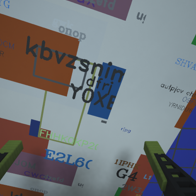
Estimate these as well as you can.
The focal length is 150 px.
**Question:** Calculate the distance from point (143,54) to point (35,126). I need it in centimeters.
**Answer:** Best guess: 12.2 centimeters.

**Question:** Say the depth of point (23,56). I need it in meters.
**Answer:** It's about 0.128 meters away.

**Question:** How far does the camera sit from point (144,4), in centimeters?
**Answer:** It's 11.3 centimeters away.

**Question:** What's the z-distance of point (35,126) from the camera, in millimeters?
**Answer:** Close to 152 millimeters.

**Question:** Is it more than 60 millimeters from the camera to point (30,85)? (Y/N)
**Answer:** Y

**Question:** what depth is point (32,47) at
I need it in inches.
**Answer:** That's 5.0 inches.

